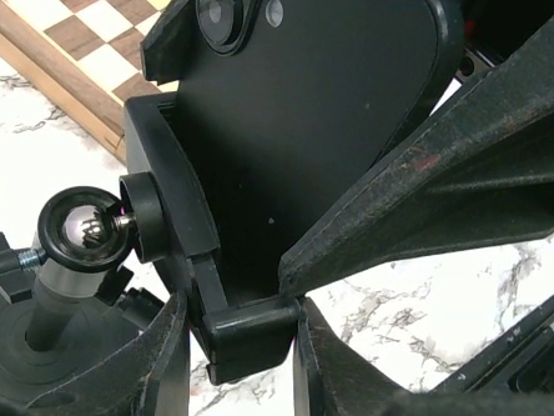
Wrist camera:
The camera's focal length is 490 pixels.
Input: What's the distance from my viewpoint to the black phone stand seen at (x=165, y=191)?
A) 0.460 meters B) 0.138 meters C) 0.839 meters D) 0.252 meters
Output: B
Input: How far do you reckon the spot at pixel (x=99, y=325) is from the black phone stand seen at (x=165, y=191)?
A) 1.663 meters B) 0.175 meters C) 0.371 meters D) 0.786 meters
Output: B
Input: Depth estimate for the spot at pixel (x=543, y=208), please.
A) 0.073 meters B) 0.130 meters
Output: B
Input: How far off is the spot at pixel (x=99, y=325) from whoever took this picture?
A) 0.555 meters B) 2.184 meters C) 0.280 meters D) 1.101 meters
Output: C
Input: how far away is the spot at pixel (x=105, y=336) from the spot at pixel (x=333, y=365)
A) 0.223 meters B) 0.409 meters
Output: A
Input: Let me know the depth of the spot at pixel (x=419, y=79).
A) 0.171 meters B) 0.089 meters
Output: B
